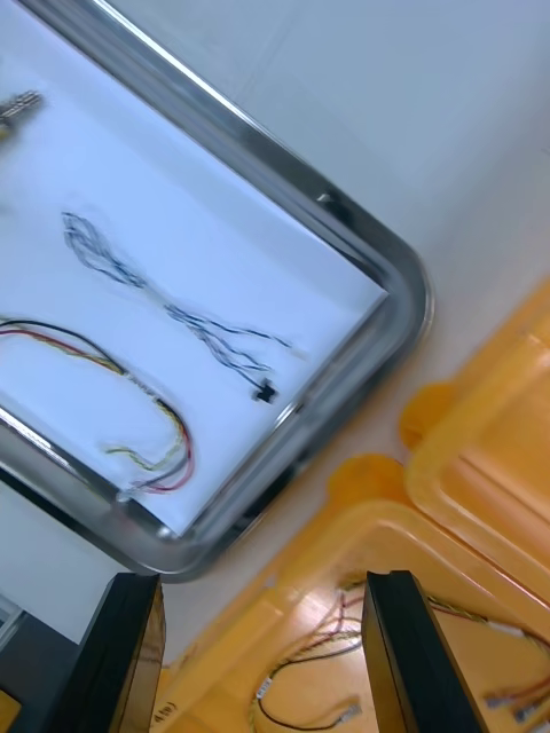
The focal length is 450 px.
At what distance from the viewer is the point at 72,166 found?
0.25m

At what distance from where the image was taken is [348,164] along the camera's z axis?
0.775 ft

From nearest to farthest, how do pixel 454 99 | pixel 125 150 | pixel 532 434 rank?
1. pixel 454 99
2. pixel 125 150
3. pixel 532 434

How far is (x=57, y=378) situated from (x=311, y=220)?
0.607 feet

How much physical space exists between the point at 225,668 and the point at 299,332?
7.87 inches

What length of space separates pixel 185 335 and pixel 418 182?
0.15 metres

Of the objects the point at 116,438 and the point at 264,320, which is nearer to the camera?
the point at 264,320

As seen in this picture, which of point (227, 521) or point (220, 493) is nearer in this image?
point (227, 521)

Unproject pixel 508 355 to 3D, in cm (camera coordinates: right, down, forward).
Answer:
(10.3, -0.4, 19.1)

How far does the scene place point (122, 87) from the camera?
235 millimetres

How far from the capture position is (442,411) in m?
0.24

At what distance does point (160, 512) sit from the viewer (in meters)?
0.31

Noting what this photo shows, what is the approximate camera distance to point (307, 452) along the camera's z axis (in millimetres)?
252

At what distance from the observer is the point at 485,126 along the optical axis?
224 millimetres

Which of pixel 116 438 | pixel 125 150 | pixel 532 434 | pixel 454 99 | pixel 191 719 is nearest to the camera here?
pixel 454 99

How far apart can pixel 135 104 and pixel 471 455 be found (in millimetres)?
276

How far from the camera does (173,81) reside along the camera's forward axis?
0.21 metres

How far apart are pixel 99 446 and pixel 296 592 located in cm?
15.6

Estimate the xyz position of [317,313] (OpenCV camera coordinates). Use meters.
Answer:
(0.030, -0.030, 0.257)

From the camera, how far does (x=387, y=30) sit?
0.710ft

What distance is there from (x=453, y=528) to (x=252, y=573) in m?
0.16

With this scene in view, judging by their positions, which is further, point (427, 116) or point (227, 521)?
point (227, 521)

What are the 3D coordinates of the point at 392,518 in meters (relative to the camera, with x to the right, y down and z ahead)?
(0.062, 0.074, 0.218)
